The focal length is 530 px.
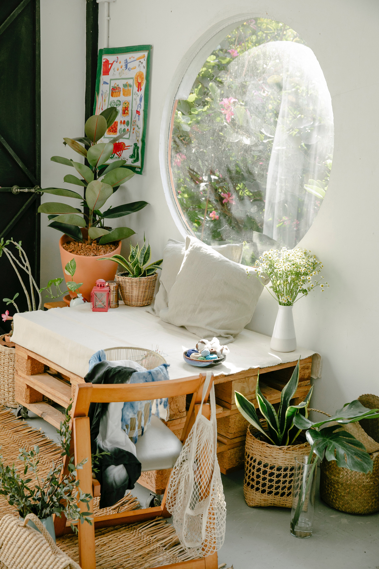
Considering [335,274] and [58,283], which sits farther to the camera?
[58,283]

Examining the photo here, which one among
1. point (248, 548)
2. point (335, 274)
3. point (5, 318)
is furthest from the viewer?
point (5, 318)

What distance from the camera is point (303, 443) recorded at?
7.79 feet

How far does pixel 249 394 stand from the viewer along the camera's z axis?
2.52 m

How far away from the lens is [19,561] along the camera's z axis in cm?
167

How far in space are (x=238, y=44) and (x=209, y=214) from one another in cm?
101

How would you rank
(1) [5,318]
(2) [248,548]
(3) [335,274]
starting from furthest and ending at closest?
(1) [5,318] > (3) [335,274] > (2) [248,548]

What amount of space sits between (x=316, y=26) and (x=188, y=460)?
2.13m

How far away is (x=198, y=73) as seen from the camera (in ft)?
11.1

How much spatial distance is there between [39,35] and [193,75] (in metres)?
1.30

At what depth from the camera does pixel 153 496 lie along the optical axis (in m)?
2.32

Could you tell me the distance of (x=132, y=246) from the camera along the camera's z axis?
12.7 ft

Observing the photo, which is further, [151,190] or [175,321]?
[151,190]

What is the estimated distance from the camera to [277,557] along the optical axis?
6.70 feet

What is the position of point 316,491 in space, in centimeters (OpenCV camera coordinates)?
(61, 100, 256)

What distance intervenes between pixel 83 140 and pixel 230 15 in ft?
4.13

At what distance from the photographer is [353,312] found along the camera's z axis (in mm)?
2572

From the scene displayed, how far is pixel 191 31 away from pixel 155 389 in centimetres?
251

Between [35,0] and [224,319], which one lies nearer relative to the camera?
[224,319]

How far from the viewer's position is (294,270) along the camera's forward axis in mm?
2543

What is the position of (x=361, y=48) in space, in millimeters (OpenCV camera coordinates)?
(787, -1079, 2416)

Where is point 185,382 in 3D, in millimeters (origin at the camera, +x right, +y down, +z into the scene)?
(-14, 315, 1704)

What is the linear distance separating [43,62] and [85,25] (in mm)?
459
